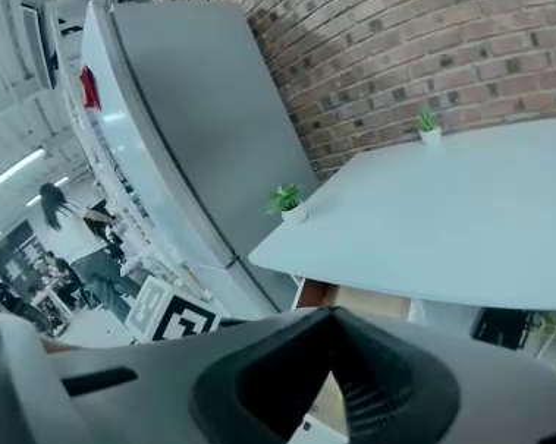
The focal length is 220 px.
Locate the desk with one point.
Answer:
[549,226]

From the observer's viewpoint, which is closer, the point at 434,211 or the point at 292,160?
the point at 434,211

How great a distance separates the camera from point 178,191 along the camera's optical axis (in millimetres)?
559

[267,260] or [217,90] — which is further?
[217,90]

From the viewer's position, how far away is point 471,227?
229 mm

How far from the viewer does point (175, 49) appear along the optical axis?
52.3 centimetres

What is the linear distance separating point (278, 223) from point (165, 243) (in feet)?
1.967

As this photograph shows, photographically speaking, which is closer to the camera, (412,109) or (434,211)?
(434,211)

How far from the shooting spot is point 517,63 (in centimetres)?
27.2

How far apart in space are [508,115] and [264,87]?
32.23 inches

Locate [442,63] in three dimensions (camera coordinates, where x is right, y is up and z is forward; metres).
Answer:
(0.441, 0.452, 0.419)

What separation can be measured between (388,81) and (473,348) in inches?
29.82

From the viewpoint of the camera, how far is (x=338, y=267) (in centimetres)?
32.2

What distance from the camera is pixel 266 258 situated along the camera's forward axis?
0.457m

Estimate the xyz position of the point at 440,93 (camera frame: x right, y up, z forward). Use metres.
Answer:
(0.462, 0.384, 0.470)

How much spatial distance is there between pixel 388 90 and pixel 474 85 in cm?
27.1

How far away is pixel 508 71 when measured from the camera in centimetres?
30.1

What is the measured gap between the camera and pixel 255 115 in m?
0.722
